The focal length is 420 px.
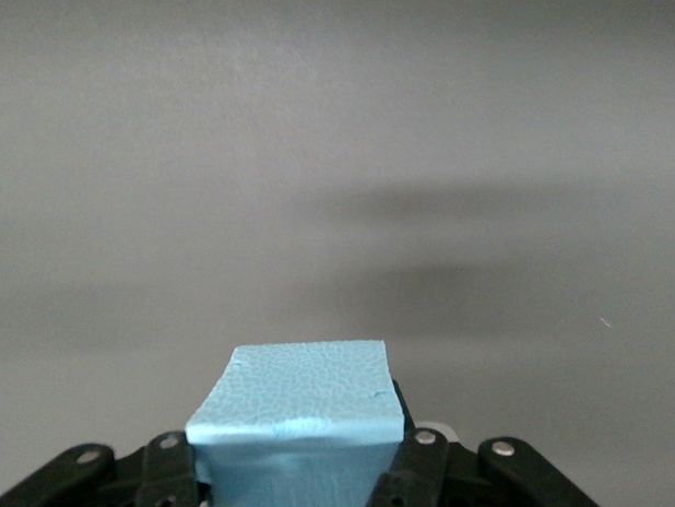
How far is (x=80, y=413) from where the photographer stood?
462mm

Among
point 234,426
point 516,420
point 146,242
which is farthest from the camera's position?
point 516,420

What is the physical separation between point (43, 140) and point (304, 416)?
396 millimetres

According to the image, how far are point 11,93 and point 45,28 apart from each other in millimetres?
64

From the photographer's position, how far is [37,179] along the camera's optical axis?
0.389 metres

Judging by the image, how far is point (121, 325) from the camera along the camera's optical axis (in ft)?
1.413

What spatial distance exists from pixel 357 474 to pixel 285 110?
0.319 metres

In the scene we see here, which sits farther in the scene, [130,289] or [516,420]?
[516,420]

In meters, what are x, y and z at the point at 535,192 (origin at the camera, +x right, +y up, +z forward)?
(0.181, 0.055, 0.386)

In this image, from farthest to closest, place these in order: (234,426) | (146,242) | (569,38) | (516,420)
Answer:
(516,420) > (146,242) > (569,38) > (234,426)

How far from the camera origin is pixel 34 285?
420 mm

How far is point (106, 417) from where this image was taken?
1.521ft

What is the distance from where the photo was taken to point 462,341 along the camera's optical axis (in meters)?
0.430

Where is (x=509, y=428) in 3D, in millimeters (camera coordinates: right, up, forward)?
(189, -192, 459)

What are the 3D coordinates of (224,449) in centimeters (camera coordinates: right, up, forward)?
(-3.0, -5.3, 11.3)

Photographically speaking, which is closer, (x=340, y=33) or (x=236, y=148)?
(x=340, y=33)

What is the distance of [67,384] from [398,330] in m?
0.361

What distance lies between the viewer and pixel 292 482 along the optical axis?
0.114 meters

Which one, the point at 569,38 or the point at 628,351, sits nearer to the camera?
the point at 569,38

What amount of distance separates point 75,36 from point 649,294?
575 mm

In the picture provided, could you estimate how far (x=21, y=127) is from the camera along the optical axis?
0.376 m

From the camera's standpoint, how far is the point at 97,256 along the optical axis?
0.410m
